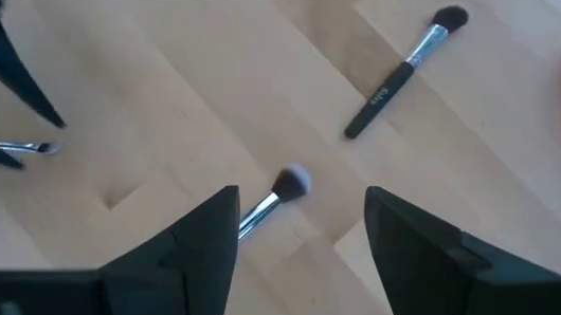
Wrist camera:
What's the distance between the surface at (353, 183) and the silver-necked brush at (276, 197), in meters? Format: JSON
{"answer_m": 0.055}
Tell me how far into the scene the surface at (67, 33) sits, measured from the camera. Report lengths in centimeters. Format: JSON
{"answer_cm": 25.2}
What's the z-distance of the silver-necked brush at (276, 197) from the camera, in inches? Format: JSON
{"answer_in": 9.3}
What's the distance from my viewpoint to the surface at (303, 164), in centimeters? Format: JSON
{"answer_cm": 24.6}
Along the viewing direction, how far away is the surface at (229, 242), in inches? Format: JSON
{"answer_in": 3.5}
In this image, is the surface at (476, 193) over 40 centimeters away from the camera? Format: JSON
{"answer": false}
